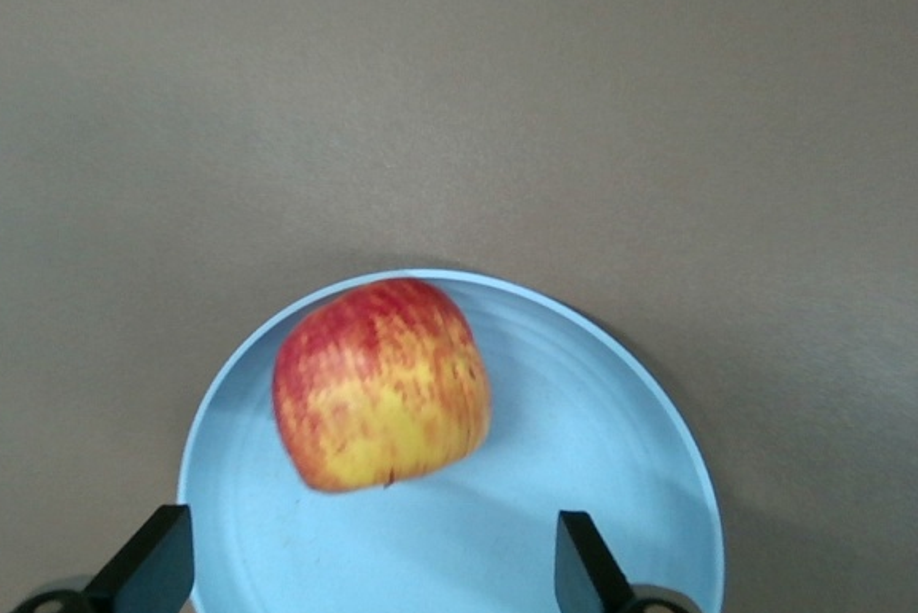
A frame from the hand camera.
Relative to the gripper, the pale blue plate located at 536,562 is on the right.
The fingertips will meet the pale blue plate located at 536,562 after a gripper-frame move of 2.2 inches right, 1.5 inches down and 2.5 inches forward.
